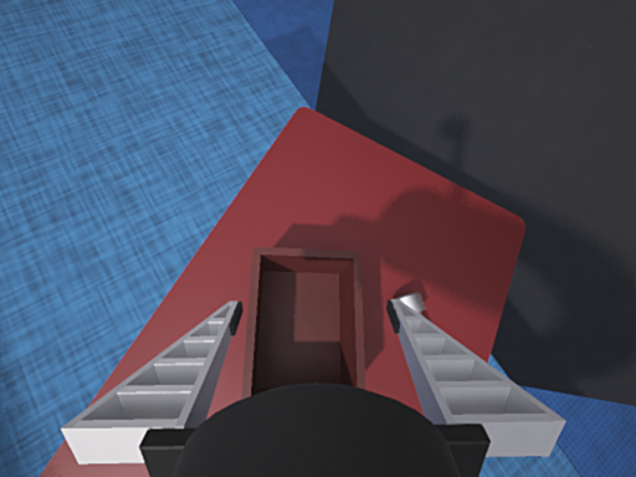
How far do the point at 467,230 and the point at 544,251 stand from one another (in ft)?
1.210

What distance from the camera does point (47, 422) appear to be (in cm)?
26.6

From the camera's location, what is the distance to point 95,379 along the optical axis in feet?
0.921

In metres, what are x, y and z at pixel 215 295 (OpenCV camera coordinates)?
(-0.105, 0.058, 0.316)

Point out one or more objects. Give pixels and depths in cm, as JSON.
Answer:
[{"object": "bin", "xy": [303, 319], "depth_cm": 31.6}]

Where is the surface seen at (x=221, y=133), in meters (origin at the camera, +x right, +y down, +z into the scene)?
(-0.118, -0.128, 0.378)

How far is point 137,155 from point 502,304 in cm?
45.1

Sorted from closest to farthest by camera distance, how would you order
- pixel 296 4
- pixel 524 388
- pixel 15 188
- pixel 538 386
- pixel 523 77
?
pixel 15 188
pixel 523 77
pixel 538 386
pixel 524 388
pixel 296 4

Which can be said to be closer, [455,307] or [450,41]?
[455,307]

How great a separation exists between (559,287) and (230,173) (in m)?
0.681

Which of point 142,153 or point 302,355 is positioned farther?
point 142,153

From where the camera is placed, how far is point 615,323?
57.1 cm

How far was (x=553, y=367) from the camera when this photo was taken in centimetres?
76.1

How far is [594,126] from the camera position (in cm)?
45.1

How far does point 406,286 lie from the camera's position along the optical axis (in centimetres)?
34.5

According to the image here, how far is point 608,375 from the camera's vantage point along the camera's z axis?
64.0 cm

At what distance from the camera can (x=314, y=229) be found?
0.353m

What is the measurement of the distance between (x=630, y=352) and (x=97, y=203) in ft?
2.911
